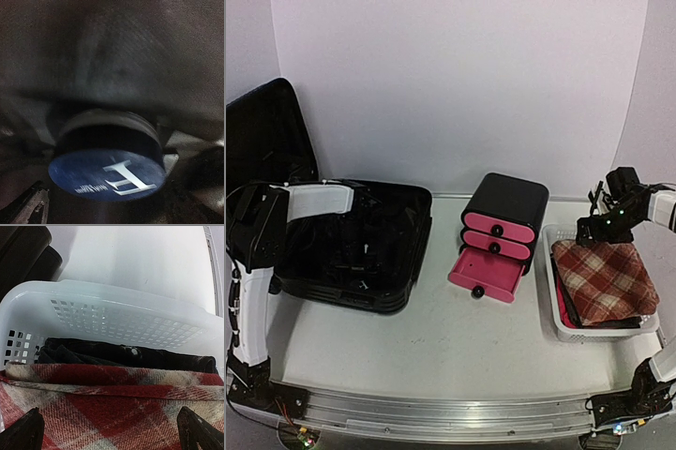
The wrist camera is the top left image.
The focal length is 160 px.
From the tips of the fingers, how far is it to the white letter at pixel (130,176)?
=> I estimate 1.2 inches.
